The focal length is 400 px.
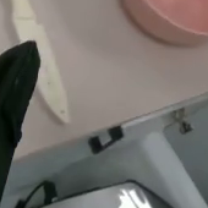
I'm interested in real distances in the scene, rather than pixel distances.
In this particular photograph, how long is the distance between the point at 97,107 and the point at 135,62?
70 mm

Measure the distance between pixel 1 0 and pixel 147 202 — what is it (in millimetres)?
732

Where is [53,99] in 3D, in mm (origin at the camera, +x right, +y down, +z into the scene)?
(-46, -5, 387)

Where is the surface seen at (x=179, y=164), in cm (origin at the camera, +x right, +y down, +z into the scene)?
(24.7, 19.5, 128.7)

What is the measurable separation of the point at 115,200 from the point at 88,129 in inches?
24.52

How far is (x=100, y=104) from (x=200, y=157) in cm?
74.6

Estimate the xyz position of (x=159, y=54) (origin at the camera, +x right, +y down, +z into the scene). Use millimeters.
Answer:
(65, -57, 452)

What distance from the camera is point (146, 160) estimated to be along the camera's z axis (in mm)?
1250

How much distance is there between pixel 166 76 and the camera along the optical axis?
17.49 inches

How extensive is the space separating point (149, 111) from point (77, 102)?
7.8 cm

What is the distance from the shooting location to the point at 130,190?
1.006 m

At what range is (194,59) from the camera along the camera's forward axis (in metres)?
0.465

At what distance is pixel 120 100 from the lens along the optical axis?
41.5 centimetres

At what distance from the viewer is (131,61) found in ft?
1.429

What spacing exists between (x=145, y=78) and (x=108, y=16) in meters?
0.082

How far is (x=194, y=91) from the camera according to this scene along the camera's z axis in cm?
45.0

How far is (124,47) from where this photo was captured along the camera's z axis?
43.9cm

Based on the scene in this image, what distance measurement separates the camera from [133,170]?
1.232 m
